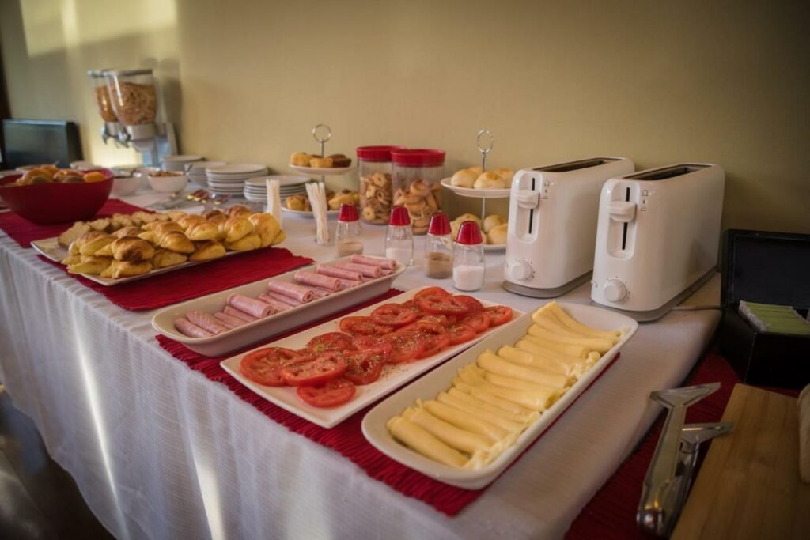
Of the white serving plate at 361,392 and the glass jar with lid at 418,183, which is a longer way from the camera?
glass jar with lid
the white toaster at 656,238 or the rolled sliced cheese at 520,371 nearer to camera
rolled sliced cheese
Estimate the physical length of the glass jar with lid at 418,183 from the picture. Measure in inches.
7.2
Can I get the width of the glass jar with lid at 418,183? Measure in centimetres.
10.1
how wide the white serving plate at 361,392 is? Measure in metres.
0.128
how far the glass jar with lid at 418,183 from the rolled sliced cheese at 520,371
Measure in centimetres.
74.7
